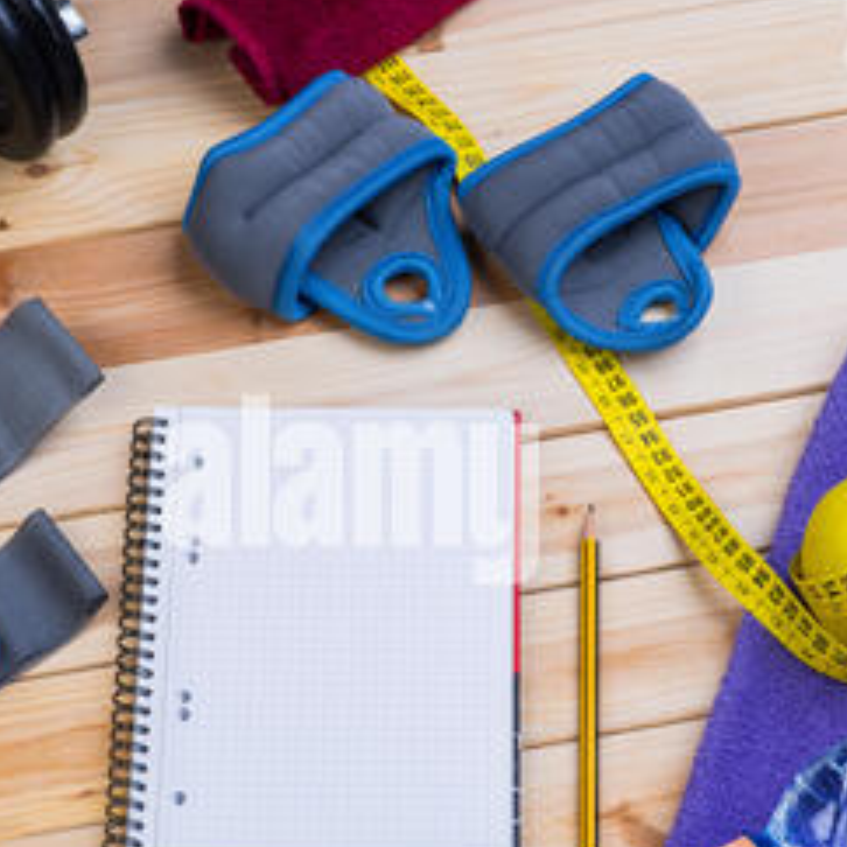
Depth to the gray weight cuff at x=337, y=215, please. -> From where the picture was taken, the gray weight cuff at x=337, y=215 is about 44.0 inches away.
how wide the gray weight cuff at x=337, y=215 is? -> In reality, the gray weight cuff at x=337, y=215 is 4.1 inches wide.
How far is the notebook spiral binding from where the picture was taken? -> The camera sees the notebook spiral binding at a depth of 42.5 inches.
